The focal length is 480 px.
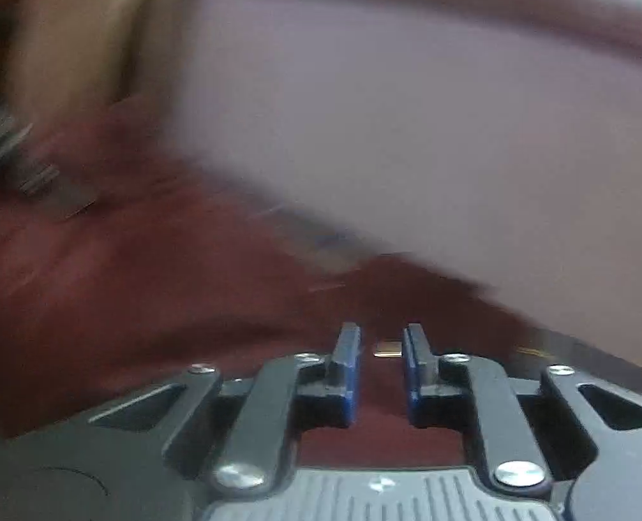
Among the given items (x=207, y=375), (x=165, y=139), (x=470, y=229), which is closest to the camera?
(x=207, y=375)

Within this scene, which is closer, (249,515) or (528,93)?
(249,515)

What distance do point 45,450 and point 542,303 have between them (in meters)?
0.56

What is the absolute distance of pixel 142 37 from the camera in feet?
2.54

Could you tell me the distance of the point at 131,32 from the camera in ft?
2.49

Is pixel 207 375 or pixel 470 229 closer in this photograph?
pixel 207 375

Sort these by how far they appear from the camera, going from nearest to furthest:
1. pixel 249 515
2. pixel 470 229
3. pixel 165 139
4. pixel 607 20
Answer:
pixel 249 515
pixel 607 20
pixel 470 229
pixel 165 139

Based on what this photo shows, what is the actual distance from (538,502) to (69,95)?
0.93 m

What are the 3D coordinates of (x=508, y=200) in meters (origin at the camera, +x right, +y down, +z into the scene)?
(0.222, -0.071, 0.533)

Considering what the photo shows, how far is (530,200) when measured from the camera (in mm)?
516

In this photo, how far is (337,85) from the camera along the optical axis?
64.9 centimetres

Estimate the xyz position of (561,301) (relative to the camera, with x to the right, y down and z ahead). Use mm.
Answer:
(284, 51, 513)

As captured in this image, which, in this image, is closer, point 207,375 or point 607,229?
point 207,375

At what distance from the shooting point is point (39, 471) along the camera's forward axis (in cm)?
5.6

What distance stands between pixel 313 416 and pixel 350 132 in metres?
0.60

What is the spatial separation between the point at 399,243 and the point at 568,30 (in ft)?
1.15

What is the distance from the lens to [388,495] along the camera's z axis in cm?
5.6

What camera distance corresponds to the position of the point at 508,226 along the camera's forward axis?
53.8 cm

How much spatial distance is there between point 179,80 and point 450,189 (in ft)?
1.92

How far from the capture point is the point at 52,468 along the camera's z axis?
57 mm

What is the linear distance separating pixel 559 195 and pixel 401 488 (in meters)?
0.52

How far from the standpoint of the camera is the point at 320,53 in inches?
25.89

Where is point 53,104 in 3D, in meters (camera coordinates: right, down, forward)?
(-0.511, -0.281, 0.760)
